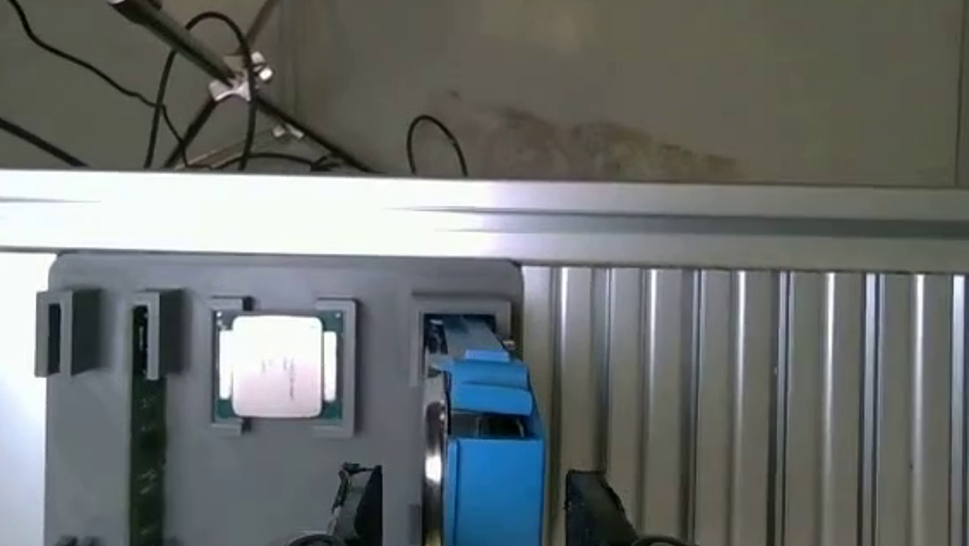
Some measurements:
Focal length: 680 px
I'm wondering whether the square silver processor chip is less wide than 9 centimeters. Reply YES or NO.
YES
